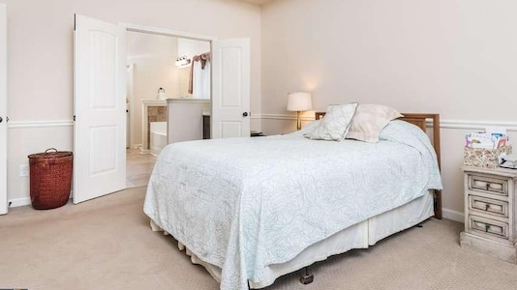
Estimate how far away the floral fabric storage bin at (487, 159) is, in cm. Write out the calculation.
Opposite edges: (463, 152), (511, 152)
Real size ≈ 34.4 cm
Size in the image = 511 - 463 = 48 px
Focal length ≈ 320 px
Depth = focal length × real size / size in the image = 320 × 34.4 / 48 = 229.3 cm
